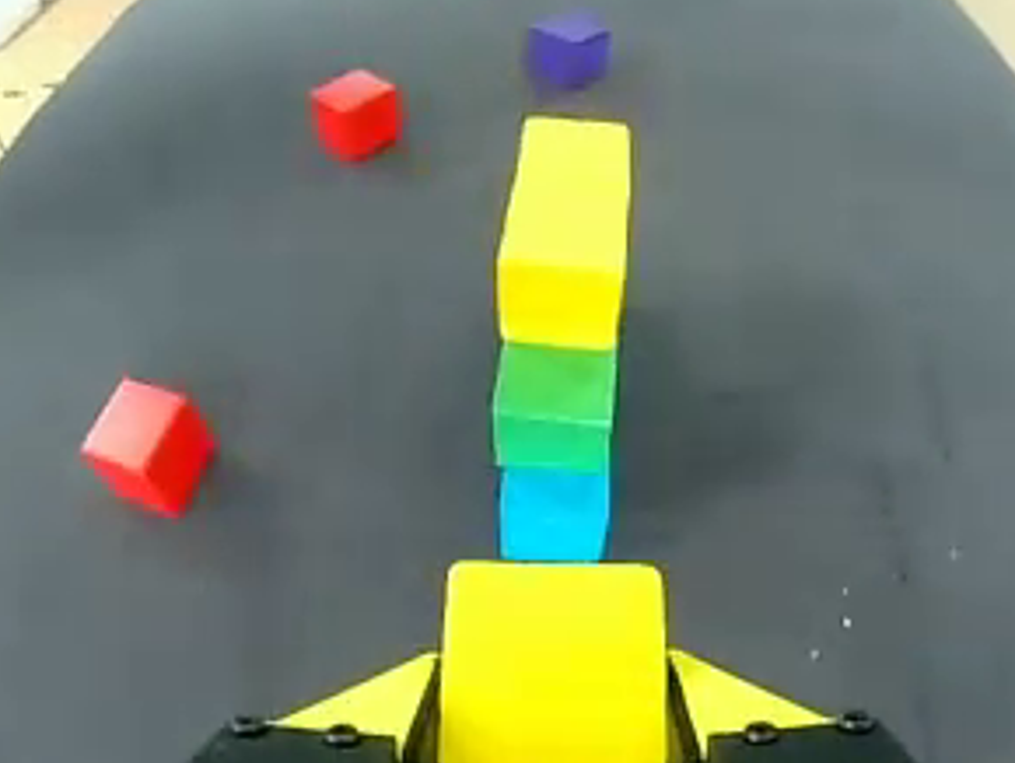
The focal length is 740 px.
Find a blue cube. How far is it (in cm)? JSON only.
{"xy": [551, 509], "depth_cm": 20.3}
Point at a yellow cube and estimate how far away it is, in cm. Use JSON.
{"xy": [551, 649], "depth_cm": 9.8}
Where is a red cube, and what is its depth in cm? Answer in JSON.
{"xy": [148, 446], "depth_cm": 20.1}
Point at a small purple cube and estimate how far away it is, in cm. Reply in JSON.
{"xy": [568, 50], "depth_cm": 35.5}
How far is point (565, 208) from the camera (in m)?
0.181
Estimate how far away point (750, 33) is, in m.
0.419
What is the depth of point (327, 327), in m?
0.269
